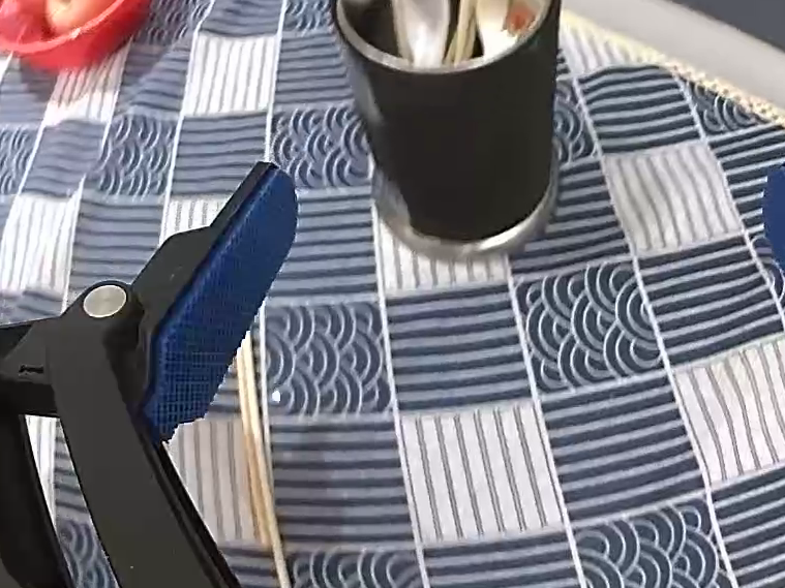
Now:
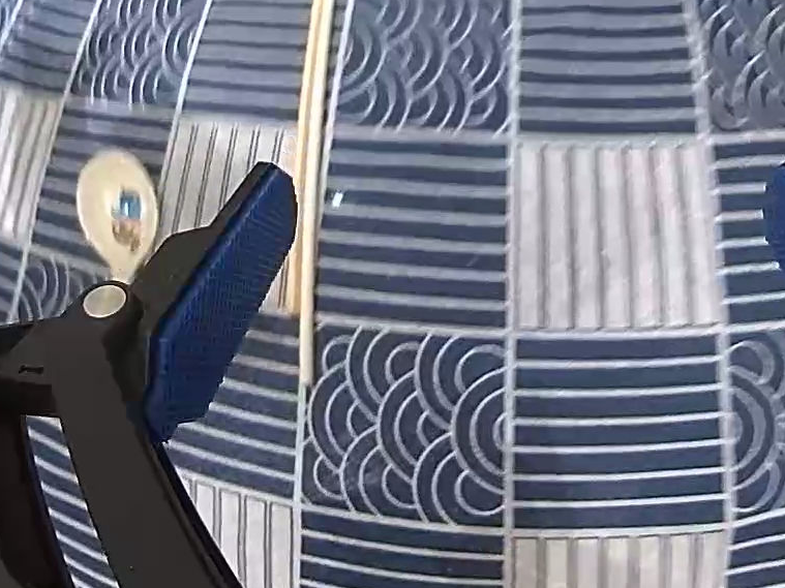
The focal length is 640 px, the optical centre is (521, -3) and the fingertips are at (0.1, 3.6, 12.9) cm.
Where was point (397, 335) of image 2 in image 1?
[341, 552]
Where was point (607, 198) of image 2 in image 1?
[470, 449]
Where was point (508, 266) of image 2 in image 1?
[408, 501]
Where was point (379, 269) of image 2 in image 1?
[320, 511]
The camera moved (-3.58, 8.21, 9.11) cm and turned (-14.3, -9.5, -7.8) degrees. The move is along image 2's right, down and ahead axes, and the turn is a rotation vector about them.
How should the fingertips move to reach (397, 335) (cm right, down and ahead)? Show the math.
In image 1: (341, 552)
Lens distortion: too large to triangulate
Depth by eye: about 19.8 cm
Right of the camera: about -4.3 cm
Down from the camera: about 11.8 cm
Offset = (right, down, depth) - fingertips = (-4.3, 11.8, 19.8) - (0.1, 3.6, 12.9) = (-4.4, 8.2, 6.9) cm
Would the fingertips close on that exact spot? no
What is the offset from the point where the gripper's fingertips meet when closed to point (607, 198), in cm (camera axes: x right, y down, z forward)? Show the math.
In image 1: (470, 449)
Lens distortion: too large to triangulate
Depth by eye: about 22.5 cm
Right of the camera: about 3.2 cm
Down from the camera: about 7.4 cm
Offset = (right, down, depth) - fingertips = (3.2, 7.4, 22.5) - (0.1, 3.6, 12.9) = (3.1, 3.8, 9.6) cm
Would the fingertips close on that exact spot? no
